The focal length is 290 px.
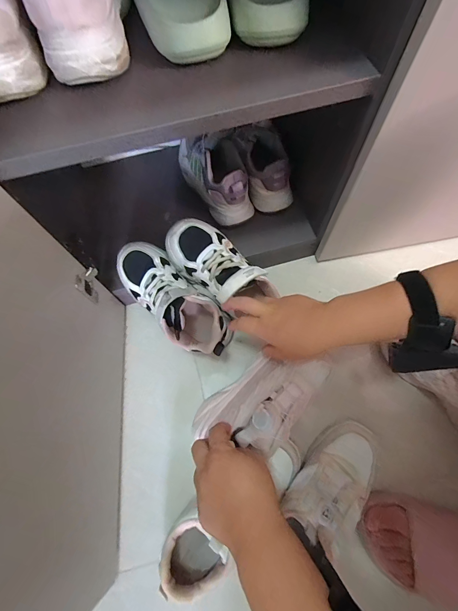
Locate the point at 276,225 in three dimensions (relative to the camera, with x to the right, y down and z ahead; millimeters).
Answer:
(92, -156, 559)

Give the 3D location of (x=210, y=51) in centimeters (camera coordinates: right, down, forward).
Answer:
(-1.9, -25.5, 28.7)

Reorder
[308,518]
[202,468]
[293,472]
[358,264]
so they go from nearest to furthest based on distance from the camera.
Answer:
[202,468] < [308,518] < [293,472] < [358,264]

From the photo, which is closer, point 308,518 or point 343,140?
point 308,518

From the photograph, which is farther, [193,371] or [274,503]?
[193,371]

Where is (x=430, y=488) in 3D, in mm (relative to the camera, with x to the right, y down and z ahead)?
(310, 282, 440)

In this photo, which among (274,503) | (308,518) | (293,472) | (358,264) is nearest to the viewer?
(274,503)

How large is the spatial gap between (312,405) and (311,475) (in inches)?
5.72

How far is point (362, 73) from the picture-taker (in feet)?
0.95

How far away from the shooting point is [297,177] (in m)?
0.53

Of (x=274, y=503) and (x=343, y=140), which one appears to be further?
(x=343, y=140)

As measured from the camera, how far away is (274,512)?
0.850 feet

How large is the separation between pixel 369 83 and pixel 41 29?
31.7cm

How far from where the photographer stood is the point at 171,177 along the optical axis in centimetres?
58.9

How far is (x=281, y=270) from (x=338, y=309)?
0.923 feet

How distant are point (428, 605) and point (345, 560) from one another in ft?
0.35

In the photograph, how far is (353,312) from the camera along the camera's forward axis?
31.1 cm

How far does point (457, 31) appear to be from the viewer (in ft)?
1.23

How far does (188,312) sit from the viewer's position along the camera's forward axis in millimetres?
507

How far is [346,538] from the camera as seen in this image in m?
0.43

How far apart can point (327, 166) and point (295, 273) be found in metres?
0.20

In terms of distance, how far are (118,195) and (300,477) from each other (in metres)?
0.58

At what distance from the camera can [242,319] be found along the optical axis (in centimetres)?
39.1
